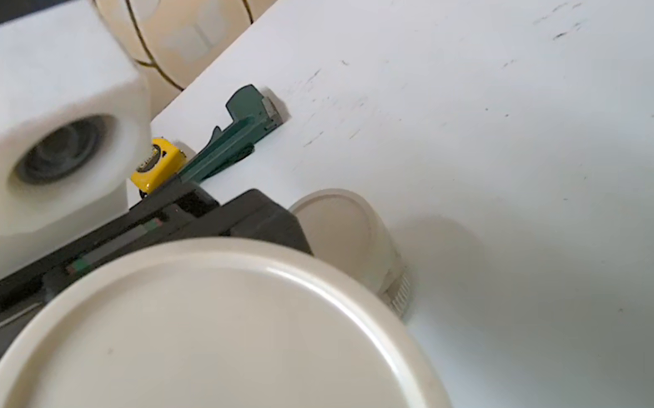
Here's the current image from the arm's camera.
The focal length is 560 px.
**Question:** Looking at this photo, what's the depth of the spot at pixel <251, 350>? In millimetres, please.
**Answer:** I'd estimate 95 mm.

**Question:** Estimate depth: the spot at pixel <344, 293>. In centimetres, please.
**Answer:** Roughly 9.8 cm from the viewpoint.

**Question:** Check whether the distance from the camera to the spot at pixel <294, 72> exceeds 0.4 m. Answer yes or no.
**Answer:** Yes

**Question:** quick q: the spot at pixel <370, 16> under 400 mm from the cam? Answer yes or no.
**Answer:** No

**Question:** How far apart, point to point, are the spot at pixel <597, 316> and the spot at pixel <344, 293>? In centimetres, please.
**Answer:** Around 31.0 cm.

